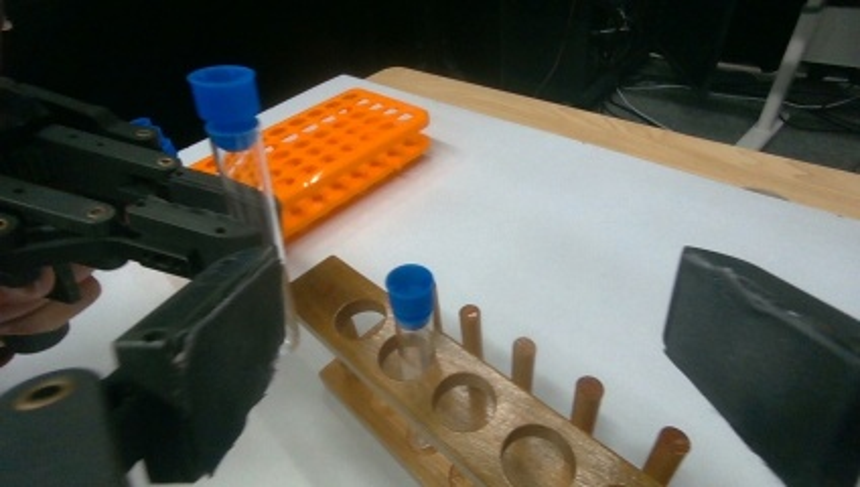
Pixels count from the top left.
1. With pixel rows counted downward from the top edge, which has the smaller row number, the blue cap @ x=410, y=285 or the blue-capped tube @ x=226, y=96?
The blue-capped tube
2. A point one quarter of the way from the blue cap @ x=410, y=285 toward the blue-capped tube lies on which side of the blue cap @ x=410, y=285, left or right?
Left
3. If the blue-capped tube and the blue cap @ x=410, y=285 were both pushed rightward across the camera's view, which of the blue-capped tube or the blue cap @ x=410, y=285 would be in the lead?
The blue cap
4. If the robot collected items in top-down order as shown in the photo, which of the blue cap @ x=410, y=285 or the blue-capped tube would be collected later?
The blue cap
